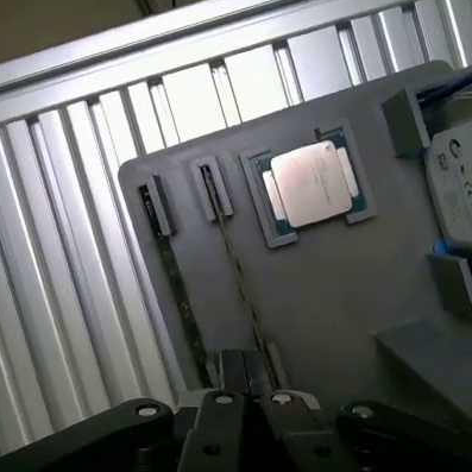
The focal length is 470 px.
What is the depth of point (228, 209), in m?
0.255
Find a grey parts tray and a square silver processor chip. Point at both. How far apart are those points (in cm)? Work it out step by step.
Grey parts tray: pixel (331, 283), depth ≈ 27.7 cm
Square silver processor chip: pixel (309, 176), depth ≈ 26.3 cm
Difference across the image ≈ 6.4 cm
Depth difference = 27.7 - 26.3 = 1.4 cm
Total distance = √(difference across the image² + depth difference²) = √(6.4² + 1.4²) = 6.6 cm
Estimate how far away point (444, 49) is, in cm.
27.9
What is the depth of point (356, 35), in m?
0.281
